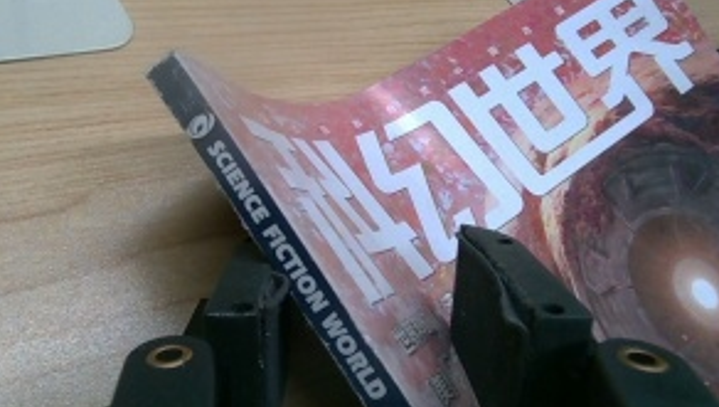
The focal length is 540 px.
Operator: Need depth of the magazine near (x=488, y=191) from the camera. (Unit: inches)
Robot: I'd estimate 5.5 in.
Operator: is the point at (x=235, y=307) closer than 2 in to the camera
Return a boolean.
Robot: false
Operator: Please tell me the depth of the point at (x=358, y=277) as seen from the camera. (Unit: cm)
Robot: About 8.9 cm.
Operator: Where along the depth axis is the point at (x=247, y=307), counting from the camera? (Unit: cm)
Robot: I'd estimate 6.9 cm.
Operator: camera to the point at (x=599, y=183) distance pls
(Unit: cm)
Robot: 15.8 cm or so.
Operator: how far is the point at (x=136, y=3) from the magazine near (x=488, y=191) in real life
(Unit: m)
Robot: Straight line: 0.108 m.
